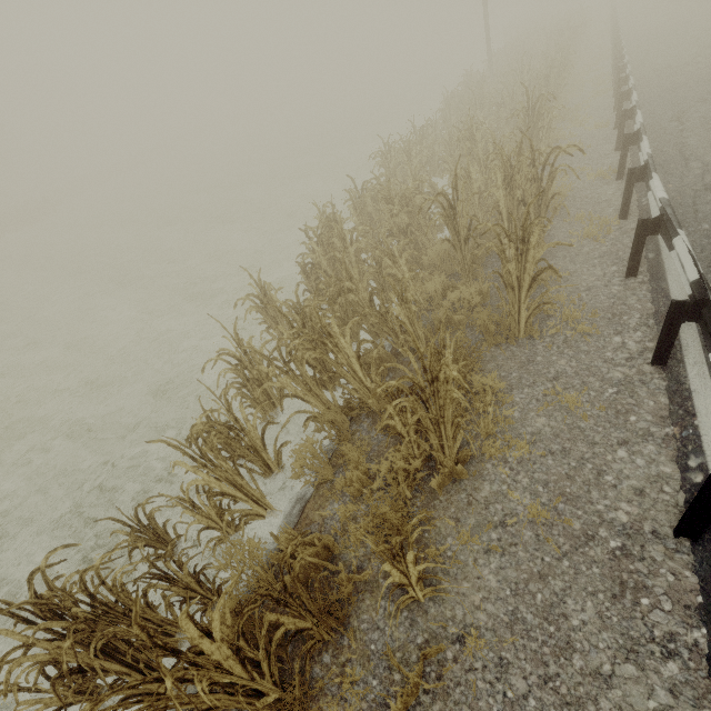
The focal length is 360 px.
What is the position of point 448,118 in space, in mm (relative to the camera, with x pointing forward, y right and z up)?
(14234, 3714, 9497)

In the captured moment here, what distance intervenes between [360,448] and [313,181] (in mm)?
17681

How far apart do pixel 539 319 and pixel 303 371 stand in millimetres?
3543

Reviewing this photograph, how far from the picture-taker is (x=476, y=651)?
8.91 feet

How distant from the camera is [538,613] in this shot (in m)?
2.78

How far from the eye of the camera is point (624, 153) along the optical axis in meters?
7.51

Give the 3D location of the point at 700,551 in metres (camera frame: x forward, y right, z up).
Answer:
(2.73, 2.65, -1.51)

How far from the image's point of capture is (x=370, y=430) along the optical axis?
15.3 ft

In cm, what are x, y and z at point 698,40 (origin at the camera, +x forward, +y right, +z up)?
(1467, 1414, 1300)

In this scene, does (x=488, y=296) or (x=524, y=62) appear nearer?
(x=488, y=296)

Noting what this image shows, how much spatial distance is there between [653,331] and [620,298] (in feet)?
2.72

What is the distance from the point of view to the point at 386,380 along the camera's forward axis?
209 inches

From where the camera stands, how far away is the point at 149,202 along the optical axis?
28.8m

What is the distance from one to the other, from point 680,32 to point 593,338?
904 inches

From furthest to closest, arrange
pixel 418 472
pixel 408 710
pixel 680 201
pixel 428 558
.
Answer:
pixel 680 201 → pixel 418 472 → pixel 428 558 → pixel 408 710

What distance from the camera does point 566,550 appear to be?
3041mm

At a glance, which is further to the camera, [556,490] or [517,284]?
[517,284]

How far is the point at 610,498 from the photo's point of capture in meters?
3.25

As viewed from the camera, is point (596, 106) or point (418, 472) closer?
point (418, 472)

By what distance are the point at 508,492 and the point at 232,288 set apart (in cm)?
969

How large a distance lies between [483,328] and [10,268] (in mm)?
31508

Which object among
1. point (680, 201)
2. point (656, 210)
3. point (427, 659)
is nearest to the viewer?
point (427, 659)

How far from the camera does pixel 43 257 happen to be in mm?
23547
